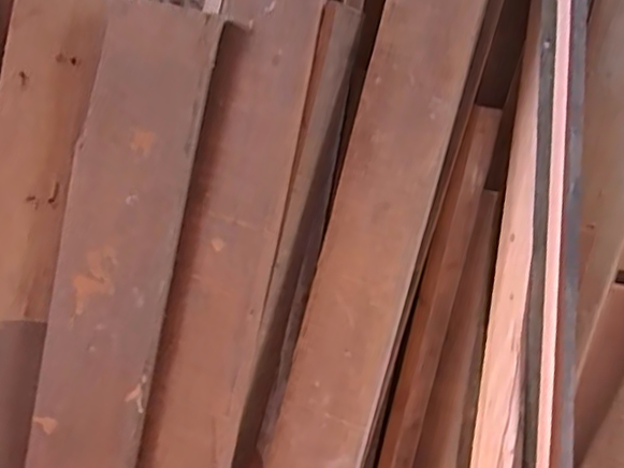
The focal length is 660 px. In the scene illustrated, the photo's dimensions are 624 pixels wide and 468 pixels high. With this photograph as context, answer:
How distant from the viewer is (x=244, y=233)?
0.78 metres

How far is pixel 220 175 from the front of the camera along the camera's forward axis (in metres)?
0.79

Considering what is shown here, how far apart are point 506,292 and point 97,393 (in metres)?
0.51

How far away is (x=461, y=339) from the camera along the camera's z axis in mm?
836

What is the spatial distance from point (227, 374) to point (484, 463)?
330 mm

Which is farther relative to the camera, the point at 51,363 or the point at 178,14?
the point at 51,363

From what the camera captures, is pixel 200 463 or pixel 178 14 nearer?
pixel 178 14

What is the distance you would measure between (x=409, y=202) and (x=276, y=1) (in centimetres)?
27.2

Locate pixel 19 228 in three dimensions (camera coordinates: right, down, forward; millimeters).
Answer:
(-350, -7, 806)

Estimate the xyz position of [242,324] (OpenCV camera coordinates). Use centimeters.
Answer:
(-8.2, 10.7, 78.6)

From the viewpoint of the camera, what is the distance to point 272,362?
867mm

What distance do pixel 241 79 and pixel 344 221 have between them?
0.20 m

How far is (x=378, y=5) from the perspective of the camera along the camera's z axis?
0.77m

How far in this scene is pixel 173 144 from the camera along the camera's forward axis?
2.550 ft

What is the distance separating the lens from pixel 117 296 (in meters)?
0.80

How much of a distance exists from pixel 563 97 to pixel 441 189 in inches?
6.69

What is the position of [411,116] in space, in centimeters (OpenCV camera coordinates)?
(11.4, -13.4, 75.2)

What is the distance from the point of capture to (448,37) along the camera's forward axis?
0.73 m

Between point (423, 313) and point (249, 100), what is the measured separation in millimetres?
348

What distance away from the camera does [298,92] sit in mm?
773
